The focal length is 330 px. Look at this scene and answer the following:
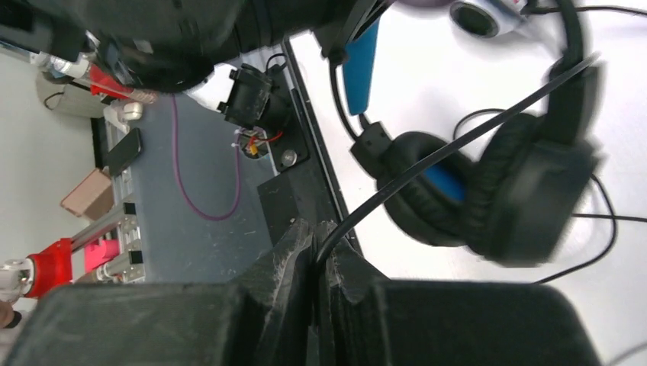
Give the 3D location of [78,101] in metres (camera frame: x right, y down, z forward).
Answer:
(-1.632, -0.537, 2.189)

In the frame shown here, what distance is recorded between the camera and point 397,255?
0.461 m

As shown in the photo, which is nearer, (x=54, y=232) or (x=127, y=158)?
(x=127, y=158)

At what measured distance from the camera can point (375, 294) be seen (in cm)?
3.9

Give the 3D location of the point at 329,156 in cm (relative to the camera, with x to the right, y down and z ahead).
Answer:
(1.4, -4.1, 53.9)

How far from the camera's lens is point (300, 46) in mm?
600

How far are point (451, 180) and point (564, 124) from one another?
0.104 meters

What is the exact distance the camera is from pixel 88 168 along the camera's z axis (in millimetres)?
2165

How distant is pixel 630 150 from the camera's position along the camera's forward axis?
34.8cm

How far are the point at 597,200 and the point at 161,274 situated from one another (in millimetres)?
769

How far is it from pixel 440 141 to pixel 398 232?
20.1cm

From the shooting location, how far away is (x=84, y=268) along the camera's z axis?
861mm

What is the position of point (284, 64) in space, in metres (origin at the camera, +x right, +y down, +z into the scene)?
(-0.068, -0.217, 0.609)

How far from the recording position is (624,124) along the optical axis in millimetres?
353

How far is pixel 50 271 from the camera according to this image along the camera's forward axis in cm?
83.1

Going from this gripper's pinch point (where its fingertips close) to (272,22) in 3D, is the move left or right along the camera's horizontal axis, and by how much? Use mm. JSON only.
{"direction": "left", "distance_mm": 22}

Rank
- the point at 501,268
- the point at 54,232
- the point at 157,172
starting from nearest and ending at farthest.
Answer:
the point at 501,268 < the point at 157,172 < the point at 54,232

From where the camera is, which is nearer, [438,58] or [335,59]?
[335,59]

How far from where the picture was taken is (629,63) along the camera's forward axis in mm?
357

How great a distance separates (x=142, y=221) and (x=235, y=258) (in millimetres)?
318

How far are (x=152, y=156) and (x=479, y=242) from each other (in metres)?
0.780

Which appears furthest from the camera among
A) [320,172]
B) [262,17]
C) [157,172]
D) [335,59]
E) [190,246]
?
[157,172]

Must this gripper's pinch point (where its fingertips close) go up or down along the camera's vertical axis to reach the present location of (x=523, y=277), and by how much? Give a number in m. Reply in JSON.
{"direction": "down", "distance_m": 0.094}

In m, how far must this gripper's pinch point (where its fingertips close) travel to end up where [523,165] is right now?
0.123

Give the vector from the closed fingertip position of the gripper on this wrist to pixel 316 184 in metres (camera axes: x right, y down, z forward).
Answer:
(-0.005, -0.013, 0.389)

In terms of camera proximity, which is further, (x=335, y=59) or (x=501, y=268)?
(x=501, y=268)

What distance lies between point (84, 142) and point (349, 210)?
2393mm
